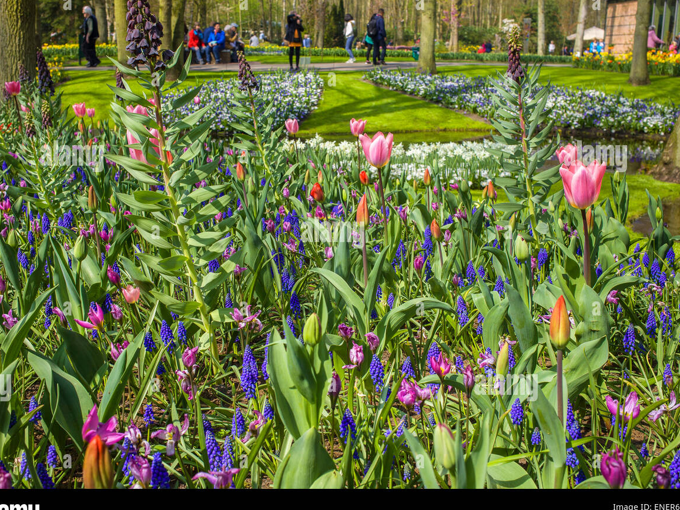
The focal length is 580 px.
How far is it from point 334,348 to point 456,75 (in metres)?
16.6

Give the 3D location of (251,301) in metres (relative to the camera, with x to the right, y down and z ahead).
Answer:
(-0.39, 0.20, 2.55)

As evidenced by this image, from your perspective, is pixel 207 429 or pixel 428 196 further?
pixel 428 196

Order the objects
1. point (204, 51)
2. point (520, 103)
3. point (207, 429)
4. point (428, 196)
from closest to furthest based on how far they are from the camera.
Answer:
point (207, 429), point (520, 103), point (428, 196), point (204, 51)

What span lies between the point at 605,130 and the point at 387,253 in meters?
11.2

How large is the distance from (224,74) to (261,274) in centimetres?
1579

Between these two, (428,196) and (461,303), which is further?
(428,196)

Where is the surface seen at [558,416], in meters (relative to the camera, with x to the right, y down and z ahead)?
(0.52, 0.39, 1.40)

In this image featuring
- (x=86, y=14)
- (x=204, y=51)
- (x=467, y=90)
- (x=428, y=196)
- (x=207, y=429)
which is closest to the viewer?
(x=207, y=429)

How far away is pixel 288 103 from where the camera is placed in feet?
38.7

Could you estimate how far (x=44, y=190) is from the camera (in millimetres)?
3322

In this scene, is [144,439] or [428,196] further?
[428,196]

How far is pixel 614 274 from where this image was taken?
255 cm

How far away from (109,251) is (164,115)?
0.60m

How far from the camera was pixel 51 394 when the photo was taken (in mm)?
1443

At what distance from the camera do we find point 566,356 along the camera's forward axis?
1.82 meters

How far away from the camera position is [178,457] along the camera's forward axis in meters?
1.44

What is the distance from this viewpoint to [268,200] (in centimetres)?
350

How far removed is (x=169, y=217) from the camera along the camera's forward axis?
2.30 metres

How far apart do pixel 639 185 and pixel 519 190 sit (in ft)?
13.5

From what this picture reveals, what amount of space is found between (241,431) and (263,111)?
306 centimetres

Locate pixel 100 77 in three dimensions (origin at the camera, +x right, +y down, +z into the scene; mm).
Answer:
(-6809, -5046, 16509)

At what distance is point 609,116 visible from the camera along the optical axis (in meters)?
12.1
